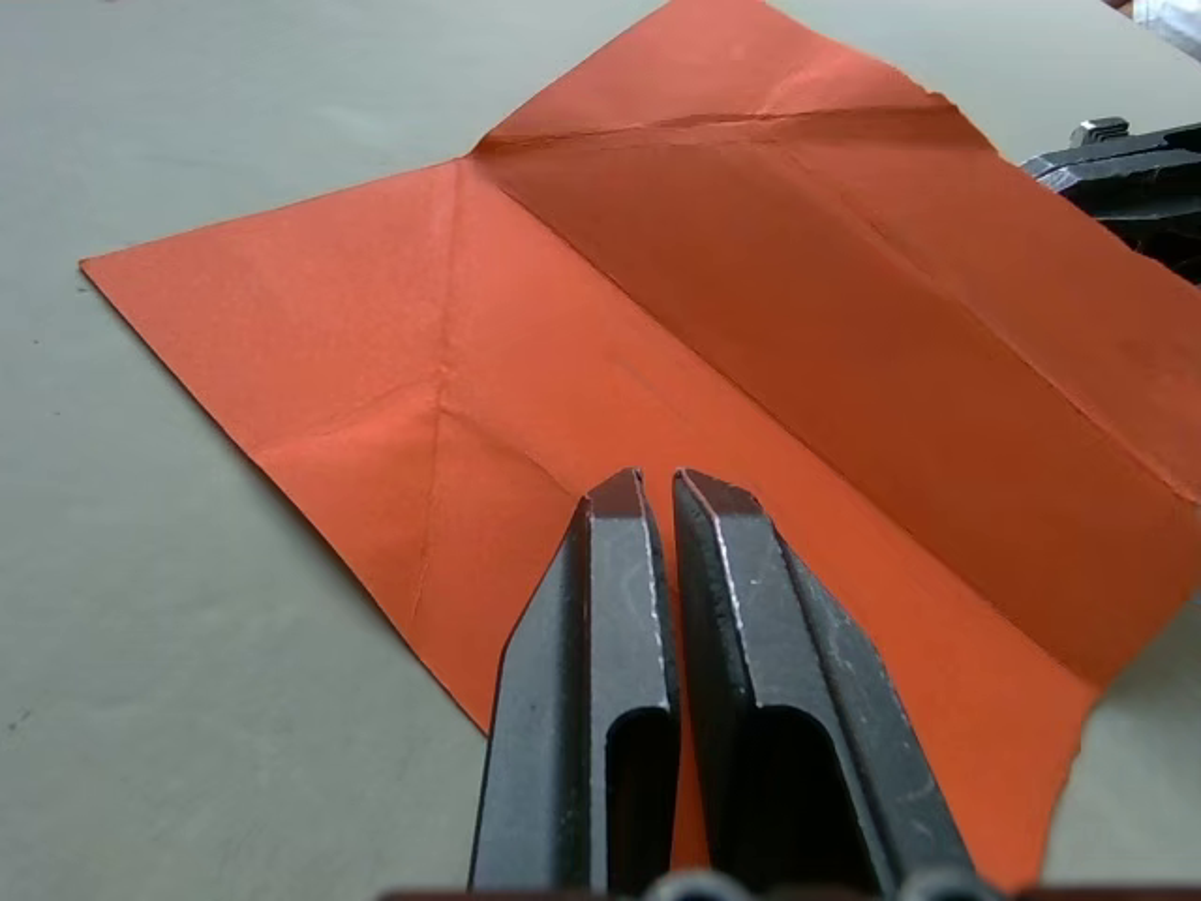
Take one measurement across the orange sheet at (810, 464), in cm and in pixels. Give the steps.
Real size ≈ 15.9 cm
Edges: (326, 197), (1139, 646)
Apparent size = √((1139 - 326)² + (646 - 197)²) = 929 px
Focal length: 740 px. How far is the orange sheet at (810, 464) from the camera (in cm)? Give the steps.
Depth = focal length × real size / apparent size = 740 × 15.9 / 929 = 12.7 cm
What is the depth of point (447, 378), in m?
0.11
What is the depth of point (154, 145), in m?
0.13
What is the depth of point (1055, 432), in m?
0.12
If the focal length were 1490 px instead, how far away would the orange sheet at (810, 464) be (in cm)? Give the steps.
Depth = focal length × real size / apparent size = 1490 × 15.9 / 929 = 25.5 cm
